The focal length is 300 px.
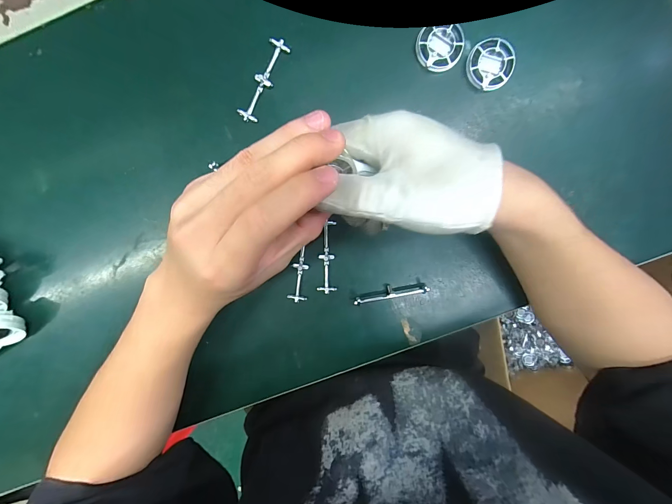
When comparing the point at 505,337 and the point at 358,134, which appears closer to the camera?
the point at 358,134

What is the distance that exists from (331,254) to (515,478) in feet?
0.775

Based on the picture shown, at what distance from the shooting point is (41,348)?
31.0 centimetres

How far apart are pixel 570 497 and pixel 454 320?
144 millimetres

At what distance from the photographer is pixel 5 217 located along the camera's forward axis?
0.287m

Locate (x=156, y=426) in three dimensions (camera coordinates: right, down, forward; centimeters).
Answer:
(-15.5, 15.0, 25.7)

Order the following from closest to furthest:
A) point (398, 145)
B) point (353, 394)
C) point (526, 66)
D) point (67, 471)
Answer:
point (398, 145) → point (67, 471) → point (526, 66) → point (353, 394)

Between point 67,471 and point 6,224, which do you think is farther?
point 6,224

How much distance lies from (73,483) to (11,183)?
0.268 metres

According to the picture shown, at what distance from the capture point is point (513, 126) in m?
0.276

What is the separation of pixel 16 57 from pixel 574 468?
1.823 feet

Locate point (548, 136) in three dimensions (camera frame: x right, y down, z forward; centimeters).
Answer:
(19.7, -10.7, 27.6)

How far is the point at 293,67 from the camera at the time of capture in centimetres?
26.0

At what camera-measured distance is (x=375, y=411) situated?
339 millimetres

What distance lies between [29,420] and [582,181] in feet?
2.065

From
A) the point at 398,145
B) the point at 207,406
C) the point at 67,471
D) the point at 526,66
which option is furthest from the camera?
the point at 207,406

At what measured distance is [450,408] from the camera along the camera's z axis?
0.308m

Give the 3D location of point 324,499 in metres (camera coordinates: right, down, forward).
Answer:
(-0.011, 0.242, 0.291)

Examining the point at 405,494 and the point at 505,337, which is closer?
the point at 405,494

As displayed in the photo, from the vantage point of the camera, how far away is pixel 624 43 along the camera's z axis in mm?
257

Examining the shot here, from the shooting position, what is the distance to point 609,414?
0.240 meters

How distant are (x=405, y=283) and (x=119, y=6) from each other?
354 mm

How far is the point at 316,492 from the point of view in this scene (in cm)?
30.4
